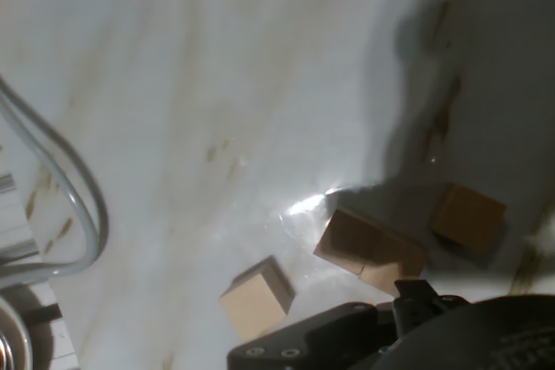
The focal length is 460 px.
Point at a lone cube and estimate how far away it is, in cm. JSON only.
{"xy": [258, 296], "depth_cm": 26.9}
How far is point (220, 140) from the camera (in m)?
0.294
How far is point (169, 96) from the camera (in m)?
0.294
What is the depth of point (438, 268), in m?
0.290
